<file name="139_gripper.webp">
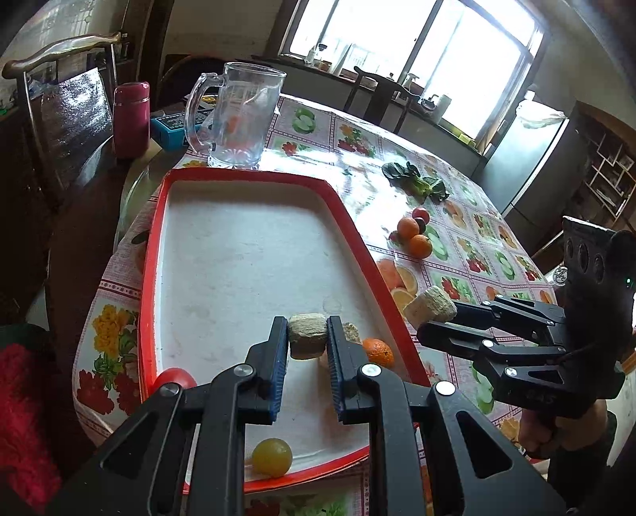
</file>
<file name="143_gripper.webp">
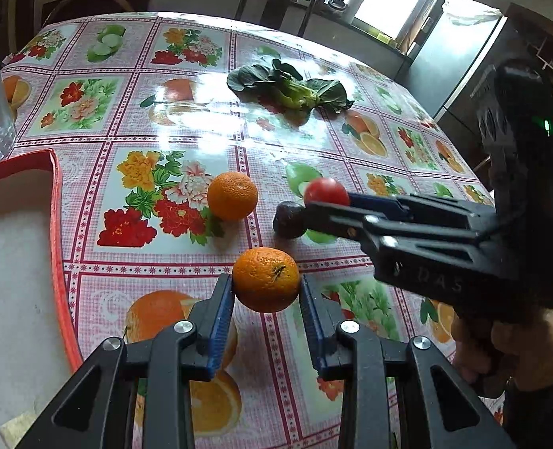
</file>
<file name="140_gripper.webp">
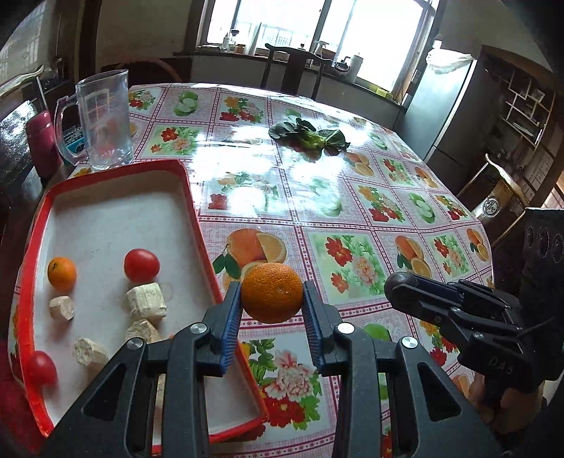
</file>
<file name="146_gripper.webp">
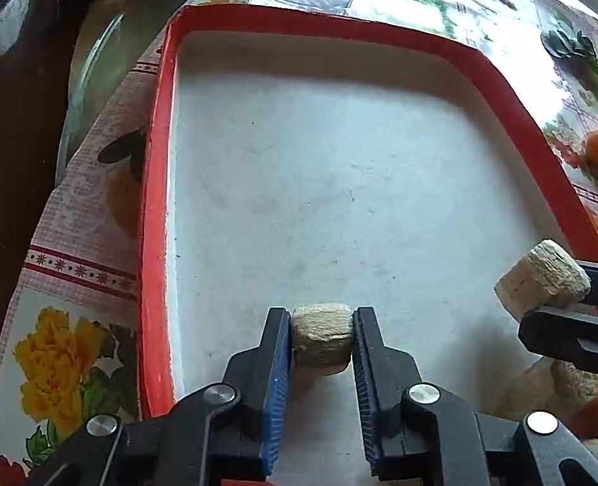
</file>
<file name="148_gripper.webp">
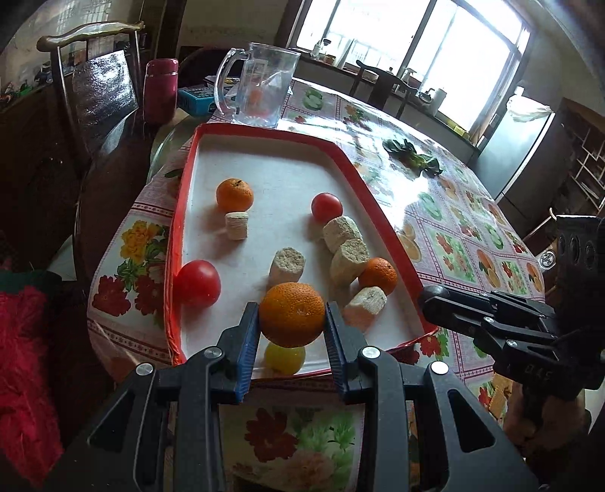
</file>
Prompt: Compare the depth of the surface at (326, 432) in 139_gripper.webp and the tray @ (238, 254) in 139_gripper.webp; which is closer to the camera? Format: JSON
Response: {"value": "surface at (326, 432) in 139_gripper.webp"}

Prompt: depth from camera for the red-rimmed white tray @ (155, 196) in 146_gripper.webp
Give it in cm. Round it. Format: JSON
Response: {"value_cm": 12}

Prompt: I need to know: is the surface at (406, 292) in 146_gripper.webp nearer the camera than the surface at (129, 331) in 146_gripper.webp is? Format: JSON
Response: {"value": false}

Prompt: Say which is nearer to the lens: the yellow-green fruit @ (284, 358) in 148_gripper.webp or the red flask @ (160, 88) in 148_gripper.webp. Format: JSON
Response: {"value": "yellow-green fruit"}

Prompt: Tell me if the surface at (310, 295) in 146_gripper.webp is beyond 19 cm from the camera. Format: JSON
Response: {"value": false}

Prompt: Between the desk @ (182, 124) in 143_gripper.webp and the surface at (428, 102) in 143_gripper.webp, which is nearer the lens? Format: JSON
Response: {"value": "desk @ (182, 124) in 143_gripper.webp"}

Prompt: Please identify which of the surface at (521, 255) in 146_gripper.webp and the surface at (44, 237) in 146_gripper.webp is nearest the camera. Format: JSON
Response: {"value": "surface at (44, 237) in 146_gripper.webp"}

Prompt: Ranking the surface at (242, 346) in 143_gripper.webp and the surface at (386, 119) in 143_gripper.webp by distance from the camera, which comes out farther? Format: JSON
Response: {"value": "surface at (386, 119) in 143_gripper.webp"}

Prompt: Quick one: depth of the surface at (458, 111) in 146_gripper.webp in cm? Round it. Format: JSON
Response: {"value_cm": 23}

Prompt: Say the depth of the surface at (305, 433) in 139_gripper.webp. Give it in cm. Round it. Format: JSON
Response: {"value_cm": 14}

